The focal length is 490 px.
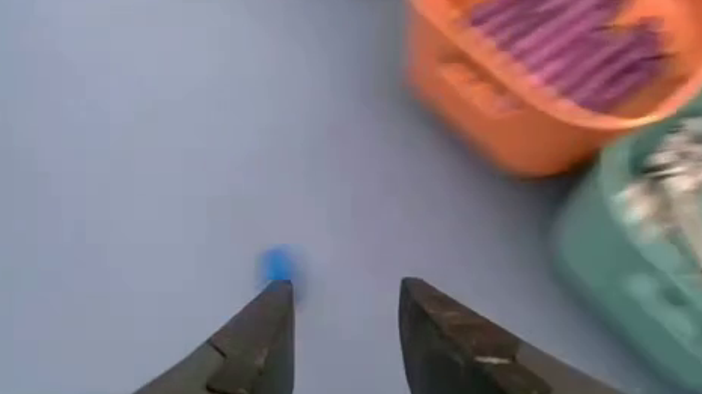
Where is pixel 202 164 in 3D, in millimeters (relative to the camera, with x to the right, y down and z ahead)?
(-64, -14, 205)

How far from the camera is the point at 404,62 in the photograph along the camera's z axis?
236mm

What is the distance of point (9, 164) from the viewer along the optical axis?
0.20m

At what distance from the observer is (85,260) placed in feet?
0.60

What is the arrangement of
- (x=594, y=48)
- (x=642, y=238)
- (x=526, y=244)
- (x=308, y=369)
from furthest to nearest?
1. (x=594, y=48)
2. (x=526, y=244)
3. (x=308, y=369)
4. (x=642, y=238)

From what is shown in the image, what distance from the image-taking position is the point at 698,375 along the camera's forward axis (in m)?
0.17

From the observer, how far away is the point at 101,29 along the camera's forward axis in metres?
0.23

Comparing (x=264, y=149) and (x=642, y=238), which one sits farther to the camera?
(x=264, y=149)

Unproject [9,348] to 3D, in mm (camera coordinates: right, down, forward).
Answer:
(-128, 56, 167)

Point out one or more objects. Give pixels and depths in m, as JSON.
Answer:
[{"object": "trays", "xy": [680, 278], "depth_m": 0.143}]

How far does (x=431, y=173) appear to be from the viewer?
8.43 inches

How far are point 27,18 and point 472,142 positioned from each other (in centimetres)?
22.1

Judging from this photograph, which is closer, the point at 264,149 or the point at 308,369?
the point at 308,369

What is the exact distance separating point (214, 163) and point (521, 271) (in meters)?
0.13

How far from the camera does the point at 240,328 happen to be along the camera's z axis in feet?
0.25

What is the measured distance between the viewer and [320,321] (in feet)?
0.60

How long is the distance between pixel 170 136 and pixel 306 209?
0.07 m

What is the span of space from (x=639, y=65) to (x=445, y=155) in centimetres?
9.8
